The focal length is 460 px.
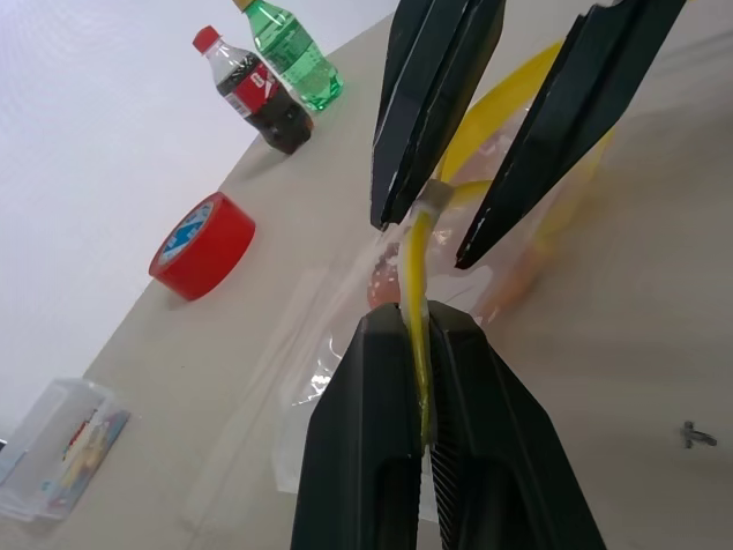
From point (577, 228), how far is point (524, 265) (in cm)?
2.6

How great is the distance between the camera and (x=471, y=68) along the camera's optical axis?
8.7 cm

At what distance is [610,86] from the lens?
0.081 m

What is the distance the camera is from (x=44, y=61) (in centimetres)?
59.3

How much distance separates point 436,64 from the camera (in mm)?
83

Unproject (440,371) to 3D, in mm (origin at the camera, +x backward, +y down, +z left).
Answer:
(-73, 15, -12)

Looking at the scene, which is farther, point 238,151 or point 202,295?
point 238,151

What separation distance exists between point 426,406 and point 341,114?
1.651 feet

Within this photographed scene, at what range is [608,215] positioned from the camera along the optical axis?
184mm

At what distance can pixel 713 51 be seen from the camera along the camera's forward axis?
201 mm

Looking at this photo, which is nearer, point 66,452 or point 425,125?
point 425,125

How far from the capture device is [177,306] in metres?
0.499

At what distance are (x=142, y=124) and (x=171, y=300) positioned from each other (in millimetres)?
298

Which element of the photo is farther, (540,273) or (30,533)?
(30,533)

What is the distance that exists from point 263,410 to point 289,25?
1.498ft

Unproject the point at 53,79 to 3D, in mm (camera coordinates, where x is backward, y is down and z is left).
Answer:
(-598, -261, 416)

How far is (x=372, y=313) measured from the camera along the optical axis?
0.082 metres
